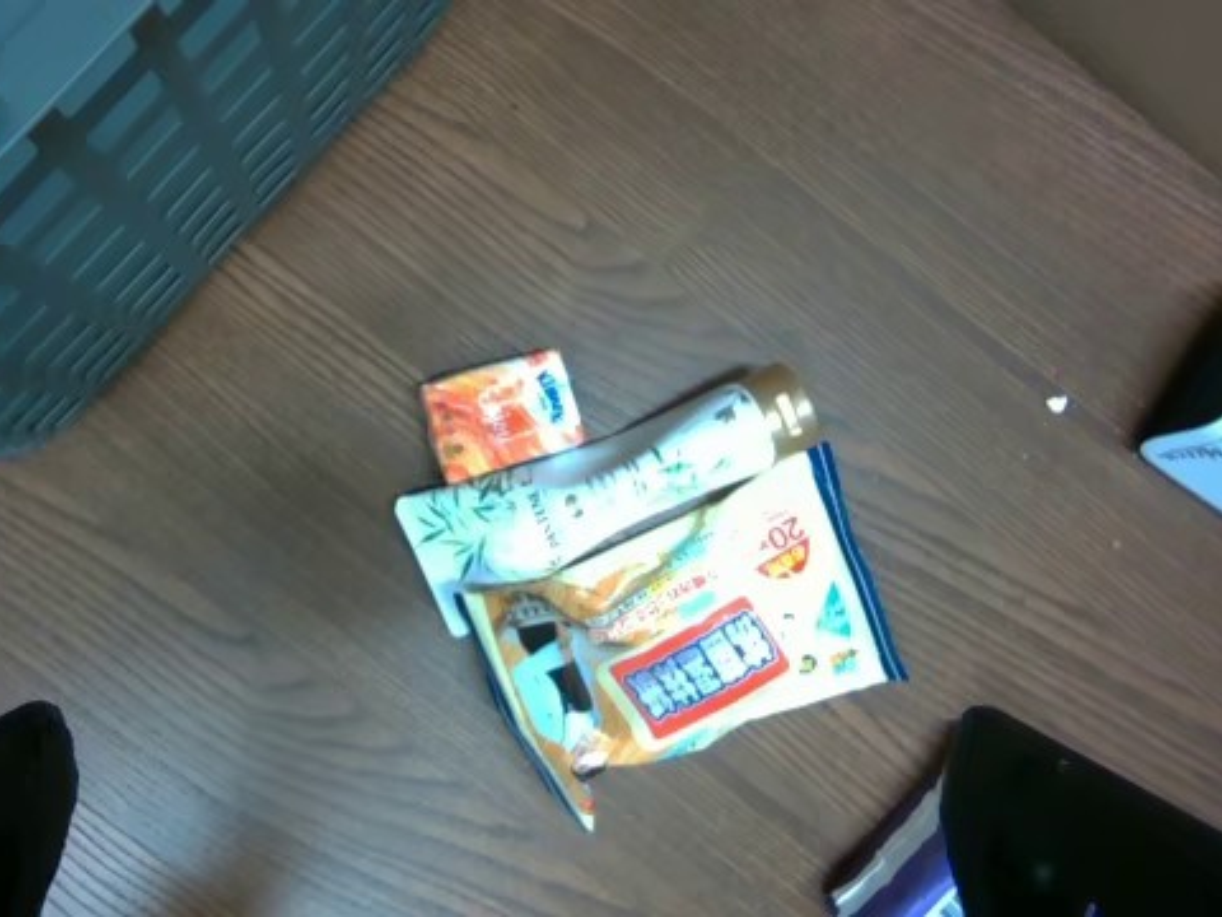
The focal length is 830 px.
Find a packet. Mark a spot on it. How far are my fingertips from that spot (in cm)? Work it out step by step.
Where the fingertips would meet: at (490, 754), depth ≈ 9.5 cm
Packet: at (711, 625), depth ≈ 41.7 cm
Ahead = object depth − fingertip depth = 41.7 − 9.5 = 32.2 cm
Right of the fingertips ≈ 10.8 cm
Down from the fingertips ≈ 4.9 cm
Straight-line distance = √(ahead² + right² + down²) = √(32.2² + 10.8² + 4.9²) = 34.3 cm
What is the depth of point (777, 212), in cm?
46.2
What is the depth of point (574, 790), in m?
0.41
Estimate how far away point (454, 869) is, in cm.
43.7
